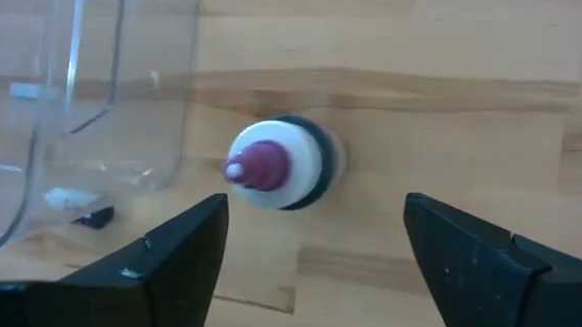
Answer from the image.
At what distance from the camera does the standing bottle @ x=279, y=163 appear, in centimeters? Answer in JSON.
=> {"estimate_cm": 12.6}
Distance of the spot at pixel x=577, y=233 from camera < 10 cm? Answer in JSON.
=> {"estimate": false}
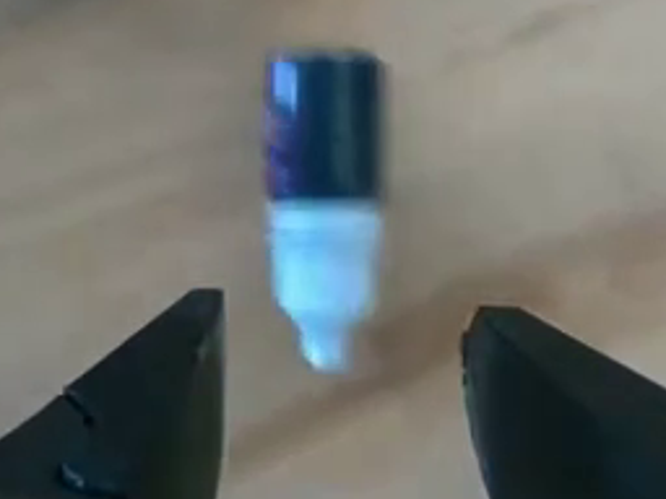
At what distance from the camera does the spot at pixel x=492, y=357 appear, in centimeters? Answer in JSON.
=> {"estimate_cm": 9.7}
Distance of the spot at pixel x=589, y=120 from camera < 9 cm? Answer in JSON.
=> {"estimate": false}
